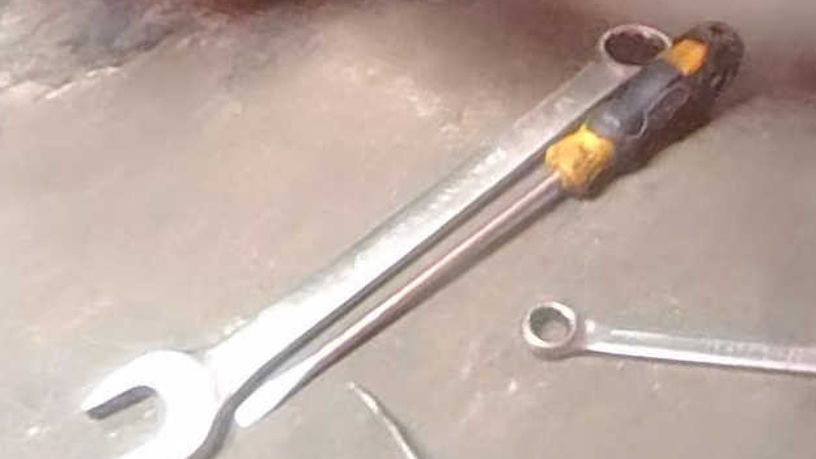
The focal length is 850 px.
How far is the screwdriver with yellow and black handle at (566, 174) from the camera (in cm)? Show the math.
Edges: (243, 427), (733, 27)
Actual span ≈ 24.6 cm
Apparent span = √((733 − 243)² + (427 − 27)²) = 633 px
Depth = focal length × actual span ÷ apparent span = 850 × 24.6 ÷ 633 = 33.0 cm
